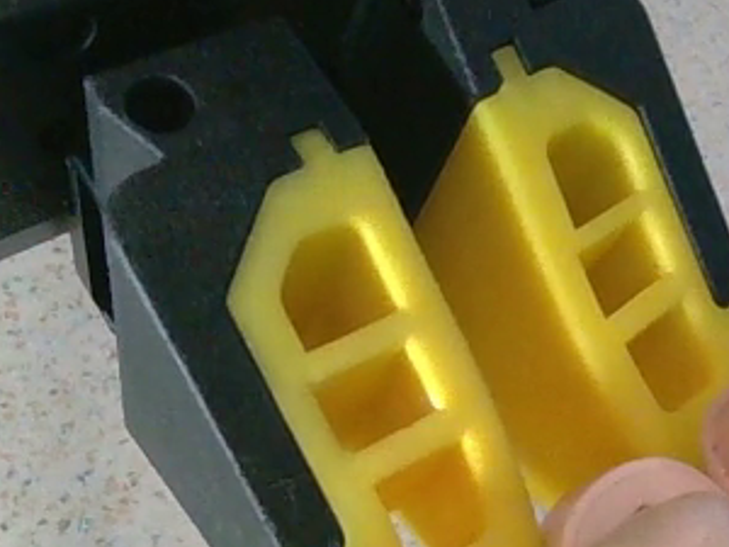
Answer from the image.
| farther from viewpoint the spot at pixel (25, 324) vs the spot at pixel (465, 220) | spot at pixel (25, 324) |
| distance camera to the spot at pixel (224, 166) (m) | 0.09 |
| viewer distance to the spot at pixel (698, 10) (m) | 0.48 |
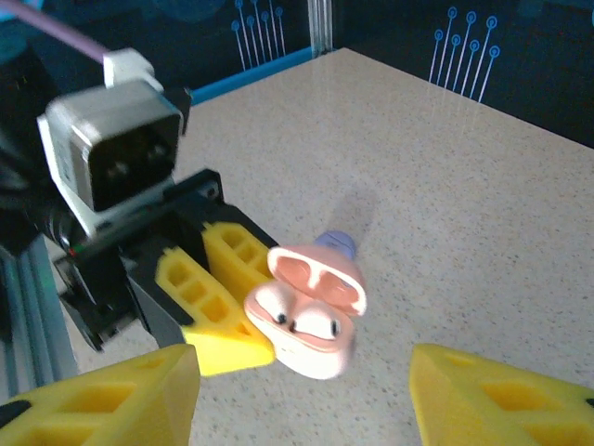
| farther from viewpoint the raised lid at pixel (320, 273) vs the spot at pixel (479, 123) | spot at pixel (479, 123) |
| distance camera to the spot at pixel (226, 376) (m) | 0.34 |
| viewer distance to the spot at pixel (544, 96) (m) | 0.54 |
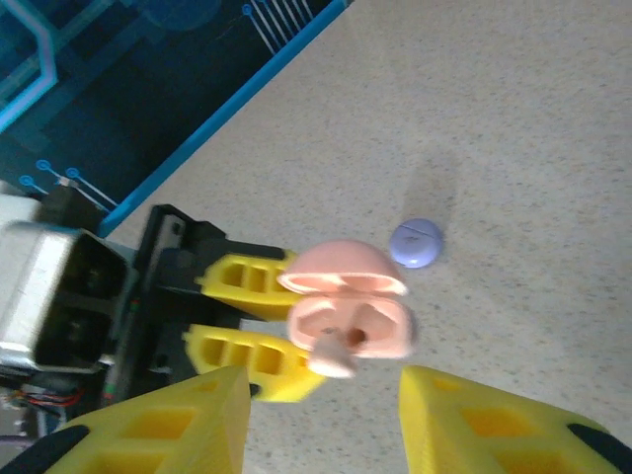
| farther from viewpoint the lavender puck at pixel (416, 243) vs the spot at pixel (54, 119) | spot at pixel (54, 119) |
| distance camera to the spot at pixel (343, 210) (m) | 0.45 |
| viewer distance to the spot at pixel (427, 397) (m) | 0.07 |
